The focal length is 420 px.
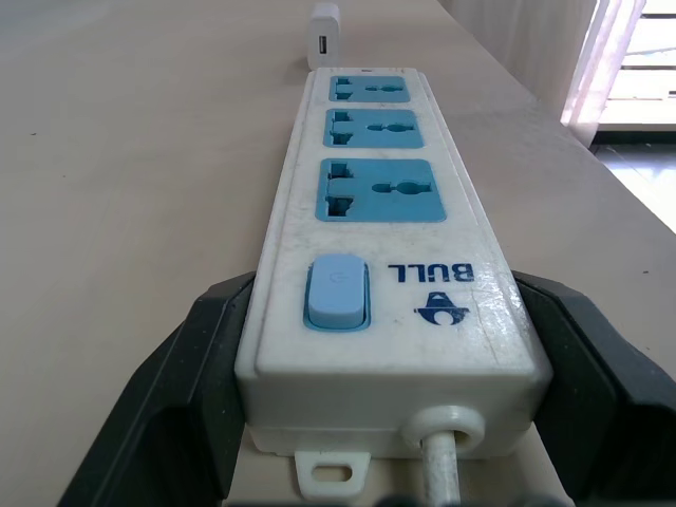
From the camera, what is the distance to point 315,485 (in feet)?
0.28

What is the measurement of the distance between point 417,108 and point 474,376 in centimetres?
12.0

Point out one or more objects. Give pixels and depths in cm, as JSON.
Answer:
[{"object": "white charger", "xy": [324, 29], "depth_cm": 27.2}]

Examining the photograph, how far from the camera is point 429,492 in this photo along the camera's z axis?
0.07 m

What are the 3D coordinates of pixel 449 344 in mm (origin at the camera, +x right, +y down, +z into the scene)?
(21, 16, 76)

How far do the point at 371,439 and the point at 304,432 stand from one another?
14 millimetres

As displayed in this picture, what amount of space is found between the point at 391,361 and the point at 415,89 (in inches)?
5.54

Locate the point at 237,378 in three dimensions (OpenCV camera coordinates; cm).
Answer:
(-1.8, 2.2, 7.4)

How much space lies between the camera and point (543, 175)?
190mm

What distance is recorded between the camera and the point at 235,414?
0.245ft

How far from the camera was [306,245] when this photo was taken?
0.10 metres

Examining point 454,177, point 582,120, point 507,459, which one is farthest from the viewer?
point 582,120

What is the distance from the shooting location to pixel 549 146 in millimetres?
211

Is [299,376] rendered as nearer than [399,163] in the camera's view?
Yes

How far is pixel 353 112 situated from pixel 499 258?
0.294ft

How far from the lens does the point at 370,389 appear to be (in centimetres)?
7.5

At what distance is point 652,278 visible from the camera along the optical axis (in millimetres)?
137

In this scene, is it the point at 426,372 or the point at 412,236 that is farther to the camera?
the point at 412,236
